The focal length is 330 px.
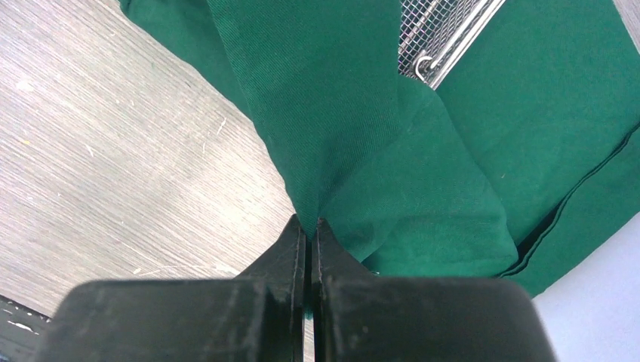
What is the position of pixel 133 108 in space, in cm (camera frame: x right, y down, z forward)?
(-15.4, -6.5, 27.2)

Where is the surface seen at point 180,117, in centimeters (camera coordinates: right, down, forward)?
(-11.7, -5.8, 28.0)

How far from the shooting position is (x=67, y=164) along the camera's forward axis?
280 mm

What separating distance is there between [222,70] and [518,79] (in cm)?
27.4

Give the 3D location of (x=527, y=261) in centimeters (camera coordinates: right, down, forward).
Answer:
(24.5, 8.9, 37.6)

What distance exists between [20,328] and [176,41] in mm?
338

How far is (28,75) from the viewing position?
0.832 ft

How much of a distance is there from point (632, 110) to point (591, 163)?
63 mm

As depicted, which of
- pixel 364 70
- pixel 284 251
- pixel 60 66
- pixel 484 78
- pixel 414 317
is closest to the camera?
pixel 414 317

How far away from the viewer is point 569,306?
1.300 ft

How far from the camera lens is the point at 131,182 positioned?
29.3cm

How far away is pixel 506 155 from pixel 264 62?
0.992 feet

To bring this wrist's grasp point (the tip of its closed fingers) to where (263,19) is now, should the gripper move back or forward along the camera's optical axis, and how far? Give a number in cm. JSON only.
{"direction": "back", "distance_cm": 2.8}

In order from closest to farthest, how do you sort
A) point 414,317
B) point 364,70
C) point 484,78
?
point 414,317 → point 364,70 → point 484,78

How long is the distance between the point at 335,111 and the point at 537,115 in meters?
0.29

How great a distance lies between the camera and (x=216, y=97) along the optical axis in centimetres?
27.9

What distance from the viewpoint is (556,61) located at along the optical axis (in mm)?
308

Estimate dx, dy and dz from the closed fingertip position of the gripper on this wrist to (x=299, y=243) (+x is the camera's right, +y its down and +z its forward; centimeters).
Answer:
(-0.2, 0.1, -4.3)

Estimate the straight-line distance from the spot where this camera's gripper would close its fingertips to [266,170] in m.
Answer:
0.17

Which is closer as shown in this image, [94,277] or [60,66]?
[60,66]

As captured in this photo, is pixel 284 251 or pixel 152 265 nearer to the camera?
pixel 284 251

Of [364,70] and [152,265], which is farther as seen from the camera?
[152,265]

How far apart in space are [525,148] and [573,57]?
93mm

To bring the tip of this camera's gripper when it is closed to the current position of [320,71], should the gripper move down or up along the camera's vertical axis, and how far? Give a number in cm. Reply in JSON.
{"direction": "up", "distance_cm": 6.4}

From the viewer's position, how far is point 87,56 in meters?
0.26

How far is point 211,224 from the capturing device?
1.040 ft

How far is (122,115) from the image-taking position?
10.76 inches
